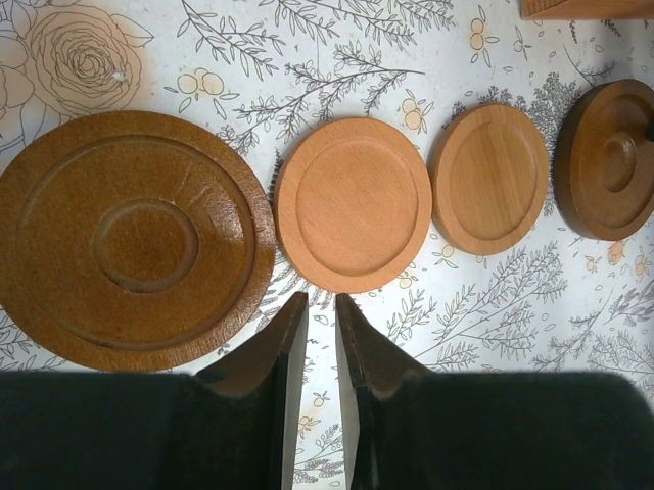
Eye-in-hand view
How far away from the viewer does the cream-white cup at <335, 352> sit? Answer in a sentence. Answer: This image doesn't seem to have a cream-white cup in it.
what depth is the light coaster at <353, 204> at
Tell me briefly. Answer: It's 202 millimetres away.
